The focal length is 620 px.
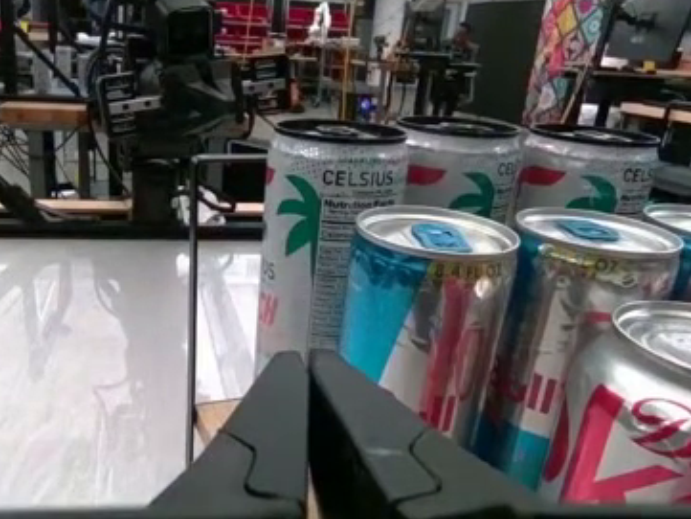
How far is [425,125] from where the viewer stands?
0.971 ft

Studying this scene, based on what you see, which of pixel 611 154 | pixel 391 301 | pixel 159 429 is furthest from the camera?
pixel 159 429

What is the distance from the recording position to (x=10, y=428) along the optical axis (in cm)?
34.4

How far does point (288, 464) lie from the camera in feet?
0.221

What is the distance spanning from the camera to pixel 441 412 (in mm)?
211

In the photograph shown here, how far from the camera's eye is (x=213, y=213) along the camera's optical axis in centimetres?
78.0

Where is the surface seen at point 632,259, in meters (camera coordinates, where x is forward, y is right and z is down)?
(0.213, 0.088, 0.000)

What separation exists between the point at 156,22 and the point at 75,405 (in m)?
0.338

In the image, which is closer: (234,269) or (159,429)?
(159,429)

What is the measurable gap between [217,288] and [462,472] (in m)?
0.525

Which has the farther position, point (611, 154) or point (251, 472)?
point (611, 154)

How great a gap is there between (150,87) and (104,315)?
0.669 ft

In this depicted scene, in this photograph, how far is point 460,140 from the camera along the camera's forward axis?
0.930ft

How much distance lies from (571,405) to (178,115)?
44.2 centimetres

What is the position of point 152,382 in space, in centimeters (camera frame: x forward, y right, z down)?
(41.4, -13.4, 8.5)

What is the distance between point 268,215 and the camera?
10.31 inches

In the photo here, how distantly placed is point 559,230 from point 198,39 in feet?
1.373

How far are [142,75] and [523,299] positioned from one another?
16.64 inches

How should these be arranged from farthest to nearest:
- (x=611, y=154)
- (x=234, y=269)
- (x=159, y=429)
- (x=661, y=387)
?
(x=234, y=269) > (x=159, y=429) > (x=611, y=154) > (x=661, y=387)

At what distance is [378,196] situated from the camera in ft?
0.811

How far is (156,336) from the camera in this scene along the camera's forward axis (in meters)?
0.477

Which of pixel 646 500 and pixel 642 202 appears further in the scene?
pixel 642 202

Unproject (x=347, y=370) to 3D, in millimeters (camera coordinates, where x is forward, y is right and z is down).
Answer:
(101, 0, 18)
